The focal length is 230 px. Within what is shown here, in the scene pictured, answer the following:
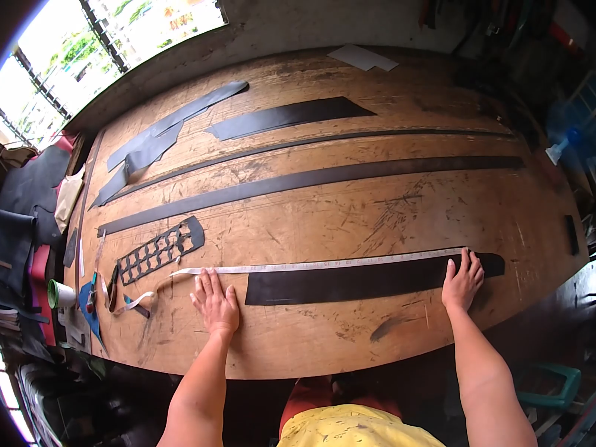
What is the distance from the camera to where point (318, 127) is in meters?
0.65

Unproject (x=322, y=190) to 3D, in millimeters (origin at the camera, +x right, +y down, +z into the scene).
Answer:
(64, -86, 588)

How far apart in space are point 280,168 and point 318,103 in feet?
0.92

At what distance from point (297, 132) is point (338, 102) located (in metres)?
0.19

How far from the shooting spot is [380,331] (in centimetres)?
45.8

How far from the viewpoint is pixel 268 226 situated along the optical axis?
0.57 meters

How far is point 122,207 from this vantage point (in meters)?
0.68

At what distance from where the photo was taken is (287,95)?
0.72m

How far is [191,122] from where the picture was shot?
741mm

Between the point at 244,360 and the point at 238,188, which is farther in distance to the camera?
the point at 238,188

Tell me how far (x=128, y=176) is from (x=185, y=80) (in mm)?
537

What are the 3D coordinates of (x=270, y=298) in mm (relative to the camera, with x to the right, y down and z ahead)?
(-67, 174, 517)

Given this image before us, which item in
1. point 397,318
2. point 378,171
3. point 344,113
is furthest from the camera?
point 344,113

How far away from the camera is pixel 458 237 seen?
492 millimetres

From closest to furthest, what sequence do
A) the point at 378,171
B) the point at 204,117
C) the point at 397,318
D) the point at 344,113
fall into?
1. the point at 397,318
2. the point at 378,171
3. the point at 344,113
4. the point at 204,117

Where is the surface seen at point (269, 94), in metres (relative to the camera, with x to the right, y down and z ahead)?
(-0.109, -0.466, 0.732)

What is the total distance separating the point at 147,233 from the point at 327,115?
67.8 cm

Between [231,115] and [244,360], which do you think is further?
[231,115]

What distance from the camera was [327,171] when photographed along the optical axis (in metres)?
0.61

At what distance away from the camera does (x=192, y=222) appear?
1.980 ft

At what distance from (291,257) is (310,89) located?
1.913 ft

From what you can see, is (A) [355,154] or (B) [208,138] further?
(B) [208,138]

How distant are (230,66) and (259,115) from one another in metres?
0.42
